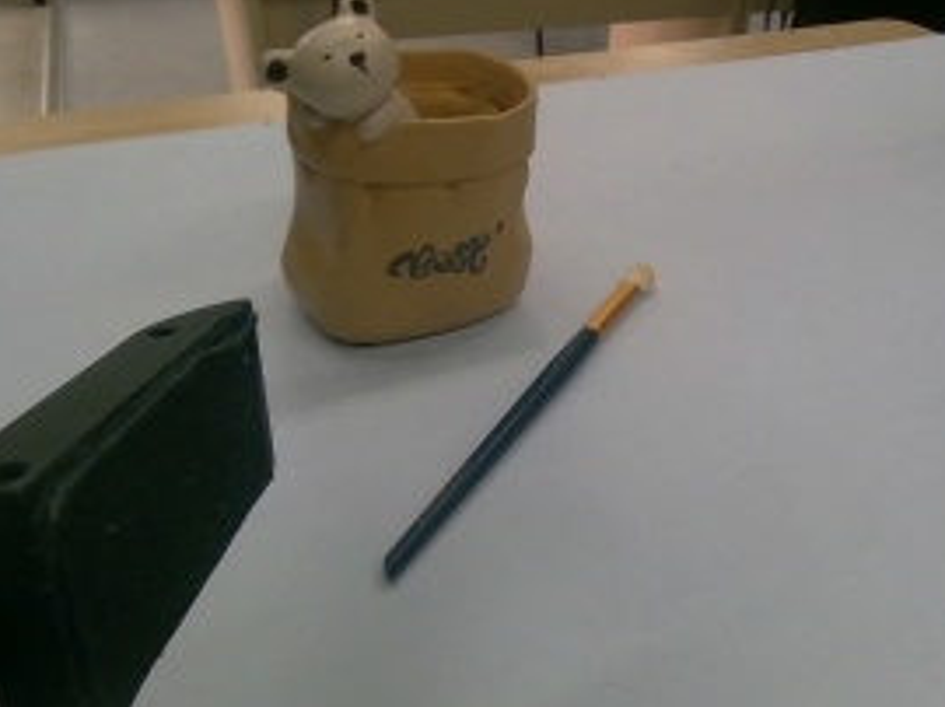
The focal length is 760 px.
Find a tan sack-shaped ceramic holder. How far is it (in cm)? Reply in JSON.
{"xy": [411, 197], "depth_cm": 22.1}
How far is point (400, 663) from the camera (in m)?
0.168
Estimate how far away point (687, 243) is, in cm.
32.2
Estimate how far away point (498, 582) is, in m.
0.186
